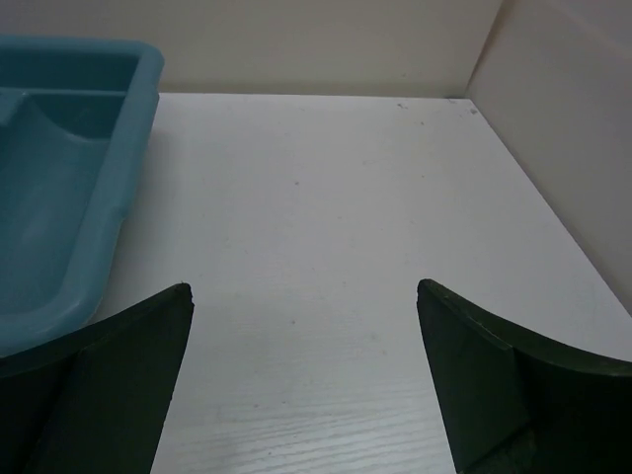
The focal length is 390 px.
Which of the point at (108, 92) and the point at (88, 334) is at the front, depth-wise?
point at (88, 334)
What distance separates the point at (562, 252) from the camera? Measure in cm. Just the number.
36.1
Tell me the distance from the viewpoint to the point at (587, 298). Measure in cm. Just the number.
32.9
